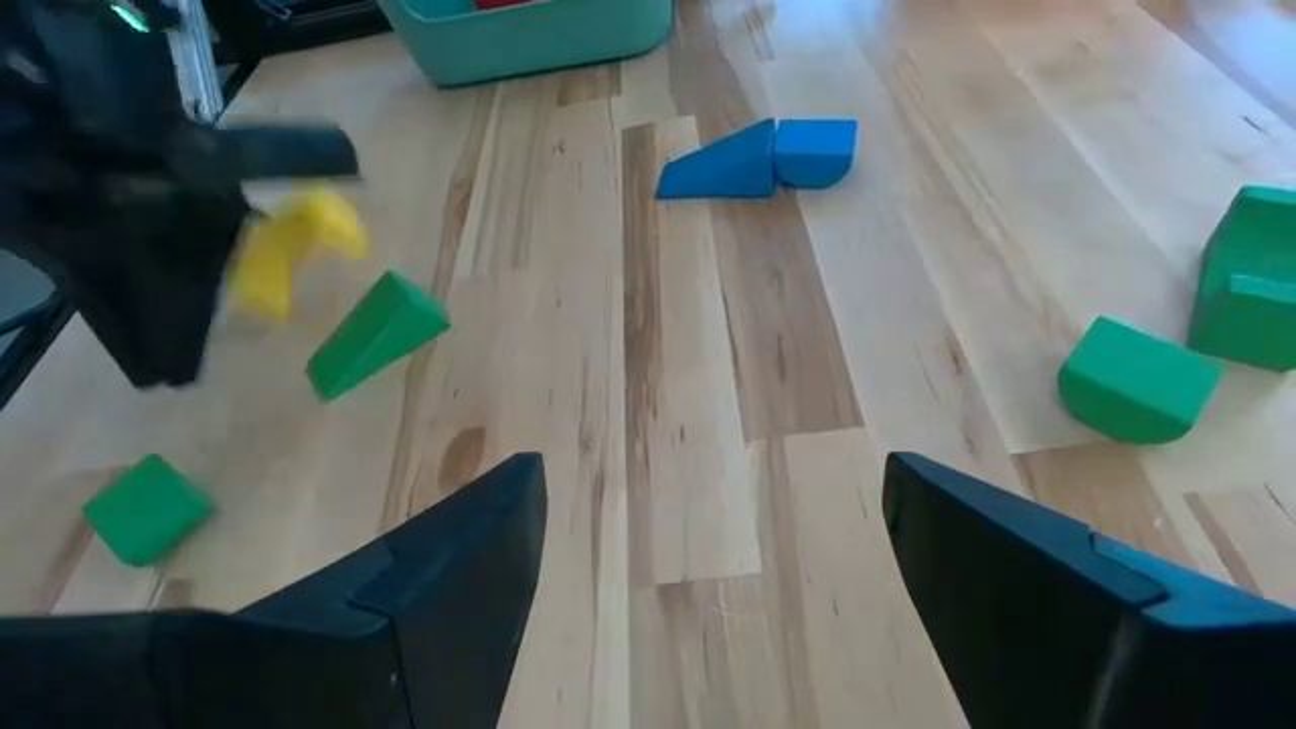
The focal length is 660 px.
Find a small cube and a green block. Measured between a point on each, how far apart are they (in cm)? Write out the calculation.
Small cube: at (150, 507), depth ≈ 24.3 cm
Green block: at (1137, 383), depth ≈ 20.5 cm
Difference in the image plane ≈ 34.3 cm
Depth difference = 24.3 - 20.5 = 3.8 cm
Distance = √(difference in the image plane² + depth difference²) = √(34.3² + 3.8²) = 34.5 cm
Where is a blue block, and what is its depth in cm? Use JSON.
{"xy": [725, 171], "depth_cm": 32.7}
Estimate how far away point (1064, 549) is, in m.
0.07
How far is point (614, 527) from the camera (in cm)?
22.8
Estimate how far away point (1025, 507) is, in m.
0.08
